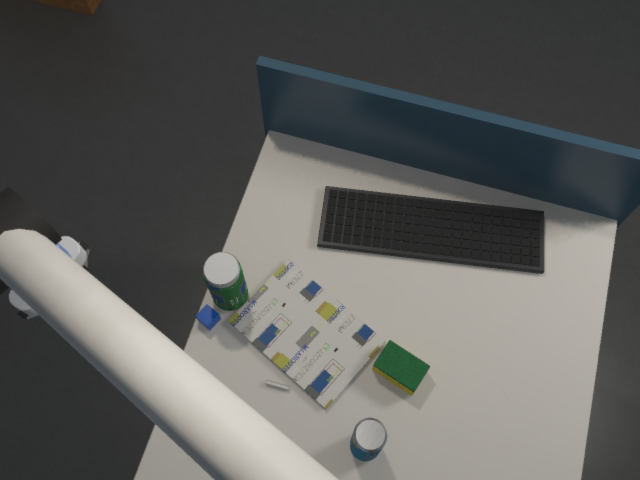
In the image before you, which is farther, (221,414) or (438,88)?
(438,88)

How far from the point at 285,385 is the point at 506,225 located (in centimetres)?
52.4

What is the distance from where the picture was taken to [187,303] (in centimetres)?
224.4

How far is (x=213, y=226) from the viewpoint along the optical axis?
2.355 m

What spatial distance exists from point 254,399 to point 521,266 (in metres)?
0.557

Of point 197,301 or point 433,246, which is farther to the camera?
point 197,301

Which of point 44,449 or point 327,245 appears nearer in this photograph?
point 327,245

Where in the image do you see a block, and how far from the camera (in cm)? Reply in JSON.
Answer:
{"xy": [208, 317], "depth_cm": 124.6}

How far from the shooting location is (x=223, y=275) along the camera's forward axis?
1164 millimetres

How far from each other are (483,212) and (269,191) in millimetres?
426

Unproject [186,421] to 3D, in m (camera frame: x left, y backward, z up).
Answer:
(0.103, -0.529, -0.140)

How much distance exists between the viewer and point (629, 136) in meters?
2.503

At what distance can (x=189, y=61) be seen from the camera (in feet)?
8.640

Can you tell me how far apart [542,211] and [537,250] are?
0.286 ft

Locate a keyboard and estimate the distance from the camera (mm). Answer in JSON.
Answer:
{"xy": [432, 229], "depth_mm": 1335}

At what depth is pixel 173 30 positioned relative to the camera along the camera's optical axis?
2693mm

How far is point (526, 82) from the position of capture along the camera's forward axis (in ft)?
8.523

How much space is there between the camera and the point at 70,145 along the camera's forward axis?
2483 mm

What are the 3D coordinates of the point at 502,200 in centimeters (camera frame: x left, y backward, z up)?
(-36.5, -137.6, 7.9)
